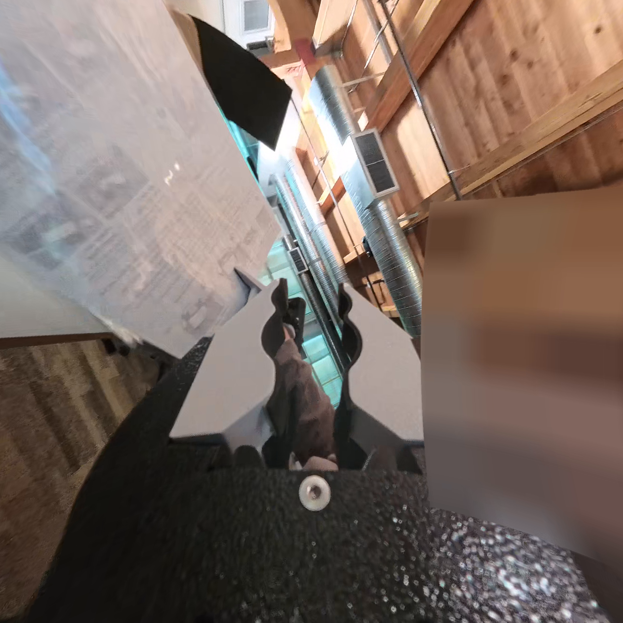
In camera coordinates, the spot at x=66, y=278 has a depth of 18.8 centimeters.
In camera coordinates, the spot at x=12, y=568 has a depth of 75.8 centimeters.
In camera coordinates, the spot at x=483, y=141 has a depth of 236.2 centimeters.
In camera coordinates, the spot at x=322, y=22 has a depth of 301.0 centimeters.
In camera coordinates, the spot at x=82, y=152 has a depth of 20.6 centimeters.
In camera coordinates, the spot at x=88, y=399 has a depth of 136.5 centimeters.
